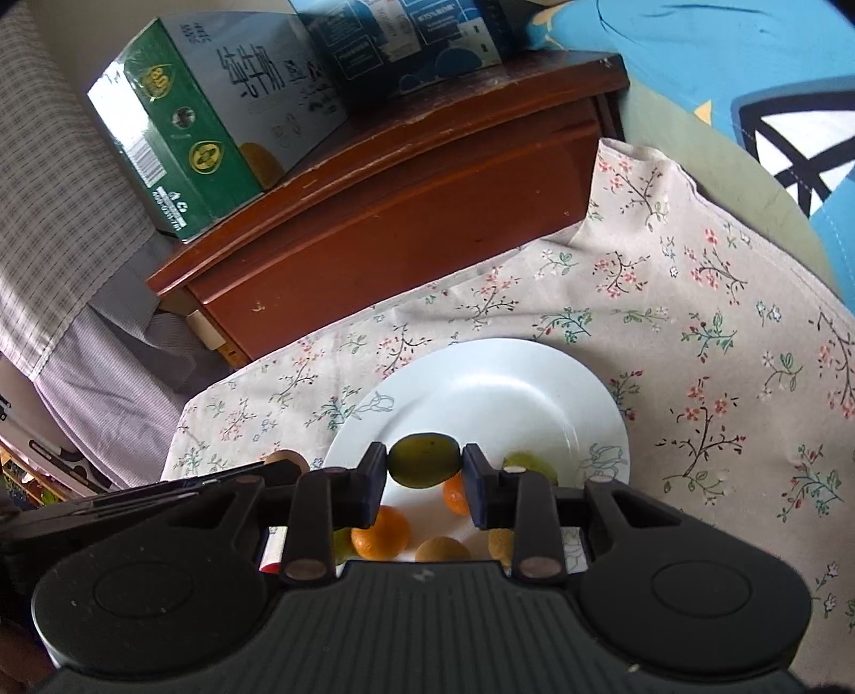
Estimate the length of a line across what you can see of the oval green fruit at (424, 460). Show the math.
True span ≈ 2.0 cm
Endpoints: (424, 433), (424, 488)
Apparent span = 488 - 433 = 55 px
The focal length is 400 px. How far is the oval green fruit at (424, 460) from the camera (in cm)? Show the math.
Distance from the camera = focal length × true span / apparent span = 400 × 2.0 / 55 = 14.5 cm
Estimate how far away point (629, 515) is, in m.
0.074
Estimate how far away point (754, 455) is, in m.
0.161
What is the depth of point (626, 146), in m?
0.238
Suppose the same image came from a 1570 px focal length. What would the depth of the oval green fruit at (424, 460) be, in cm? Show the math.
Distance from the camera = focal length × true span / apparent span = 1570 × 2.0 / 55 = 57.1 cm
